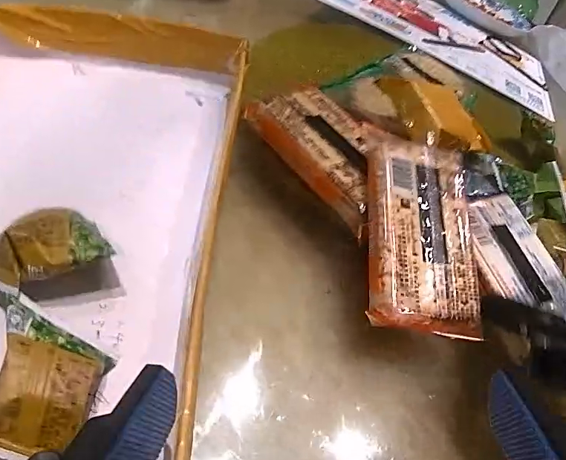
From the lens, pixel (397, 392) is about 0.230m away.
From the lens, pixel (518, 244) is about 0.249m away.
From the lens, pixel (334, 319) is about 0.252m away.
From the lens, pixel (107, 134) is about 0.255m away.
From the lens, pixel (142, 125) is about 0.266m away.
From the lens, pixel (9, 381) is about 0.131m away.
